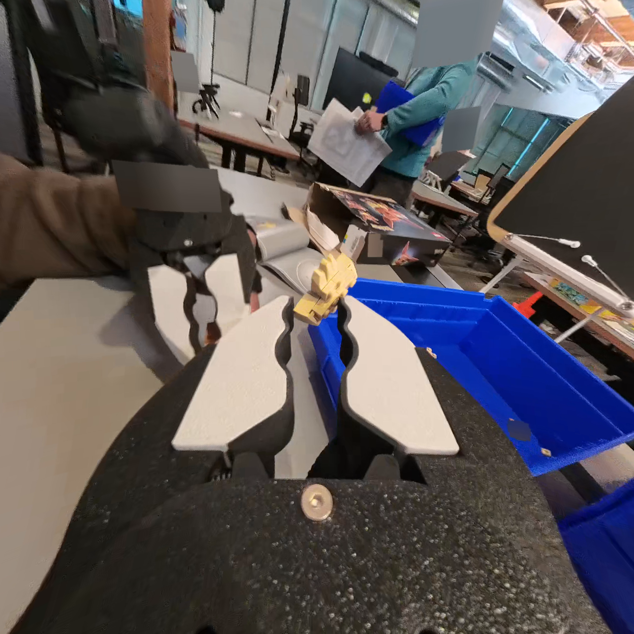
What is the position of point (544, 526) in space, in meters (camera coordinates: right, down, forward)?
(0.044, 0.040, 0.051)

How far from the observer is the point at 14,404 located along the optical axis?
0.646 feet

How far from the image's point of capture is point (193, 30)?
424.1 centimetres

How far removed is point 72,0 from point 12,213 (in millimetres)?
2774

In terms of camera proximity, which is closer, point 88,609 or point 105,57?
point 88,609

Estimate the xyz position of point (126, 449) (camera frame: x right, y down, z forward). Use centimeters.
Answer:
(-4.4, 3.1, 6.1)

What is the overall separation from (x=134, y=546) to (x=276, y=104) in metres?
2.546

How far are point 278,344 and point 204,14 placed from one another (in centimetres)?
657.3

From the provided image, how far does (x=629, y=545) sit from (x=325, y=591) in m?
0.221

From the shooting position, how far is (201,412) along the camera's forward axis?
2.75 inches

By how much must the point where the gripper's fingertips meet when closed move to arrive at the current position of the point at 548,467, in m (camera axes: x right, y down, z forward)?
(0.157, 0.110, 0.035)

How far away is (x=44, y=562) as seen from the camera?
14.8cm

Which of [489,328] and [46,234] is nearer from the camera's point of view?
[46,234]

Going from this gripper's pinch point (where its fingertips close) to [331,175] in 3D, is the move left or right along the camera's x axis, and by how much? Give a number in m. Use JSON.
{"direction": "right", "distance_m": 0.137}

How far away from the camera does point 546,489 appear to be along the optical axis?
290mm

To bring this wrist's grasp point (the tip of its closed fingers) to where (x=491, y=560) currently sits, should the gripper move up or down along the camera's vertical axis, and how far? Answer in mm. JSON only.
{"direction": "down", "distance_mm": 48}

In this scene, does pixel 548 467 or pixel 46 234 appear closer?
pixel 548 467

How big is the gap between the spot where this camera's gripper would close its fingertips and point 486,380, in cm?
37.8

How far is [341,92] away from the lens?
468.0 centimetres

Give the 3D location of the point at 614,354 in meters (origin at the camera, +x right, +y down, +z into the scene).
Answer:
(1.425, 0.181, 1.273)

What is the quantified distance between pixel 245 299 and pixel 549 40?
695.2 centimetres

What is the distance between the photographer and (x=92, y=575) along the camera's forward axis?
41mm

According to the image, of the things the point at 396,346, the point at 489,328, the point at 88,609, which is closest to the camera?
the point at 88,609

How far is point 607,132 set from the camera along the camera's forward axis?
0.414 metres

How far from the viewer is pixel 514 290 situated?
135.53 inches

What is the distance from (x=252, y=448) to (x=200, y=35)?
21.495 ft

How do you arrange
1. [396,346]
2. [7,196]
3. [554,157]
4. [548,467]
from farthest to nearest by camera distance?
[554,157] → [7,196] → [548,467] → [396,346]
